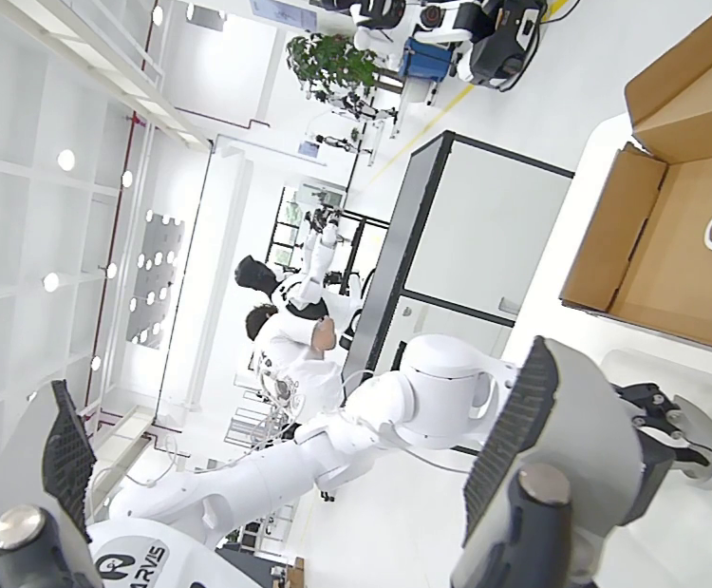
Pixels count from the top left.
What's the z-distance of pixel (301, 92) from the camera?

roughly 20.0 ft

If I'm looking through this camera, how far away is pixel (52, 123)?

roughly 14.4 ft

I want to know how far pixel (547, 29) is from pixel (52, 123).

roughly 14.4 ft

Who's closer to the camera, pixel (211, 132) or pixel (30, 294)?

pixel (30, 294)

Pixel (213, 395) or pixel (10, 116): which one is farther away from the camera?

pixel (213, 395)

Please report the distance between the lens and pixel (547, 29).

roughly 10.9 ft

